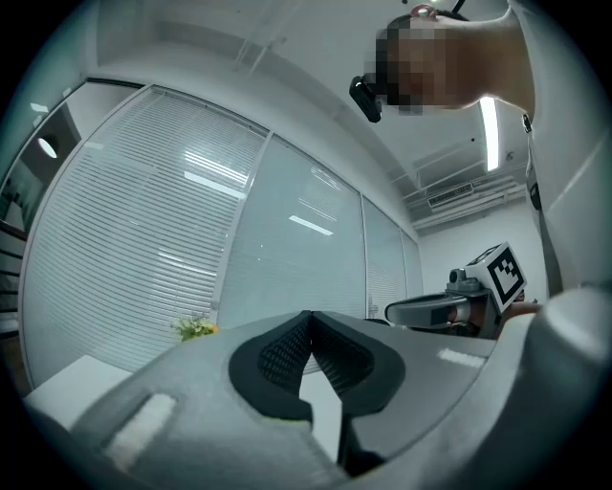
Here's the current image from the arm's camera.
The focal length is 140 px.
Question: Between the surface at [412, 236] and the surface at [351, 169], which is further from where the shot was taken?
Answer: the surface at [412, 236]

Question: Depth of the surface at [275, 271] from the viewer?
Answer: ~29.4 inches

Question: Please give distance of the surface at [312, 202] from the surface at [351, 169].
Answer: ~36.7 inches

Question: Looking at this photo, what's the depth of the surface at [311, 199]?
Answer: ~41.4 inches

Question: whats closer to the camera the surface at [194, 308] or the surface at [312, 202]
Answer: the surface at [194, 308]

Question: Checking: how far is the surface at [383, 178] from my camera right now?
Answer: ~89.9 inches

Question: How far apart are the surface at [194, 308] and the surface at [412, 236] in real space, point to point?
Answer: ~130.2 inches

